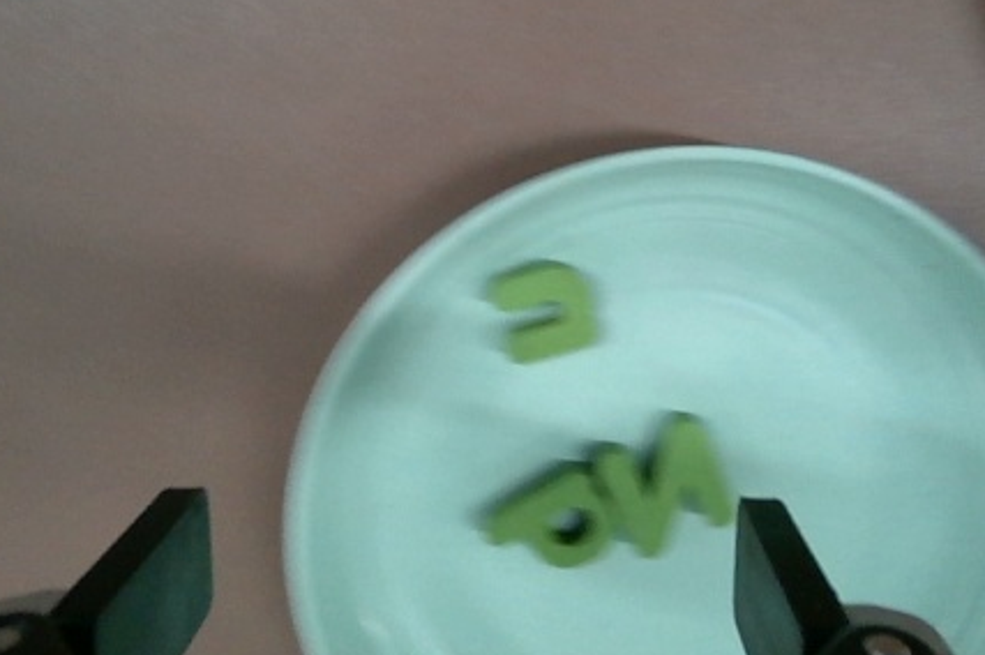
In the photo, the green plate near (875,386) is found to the right of the gripper.
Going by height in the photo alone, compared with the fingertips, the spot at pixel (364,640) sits lower.
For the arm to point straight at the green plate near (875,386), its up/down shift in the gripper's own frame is 0.3 inches up.
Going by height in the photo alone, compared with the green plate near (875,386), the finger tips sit lower.
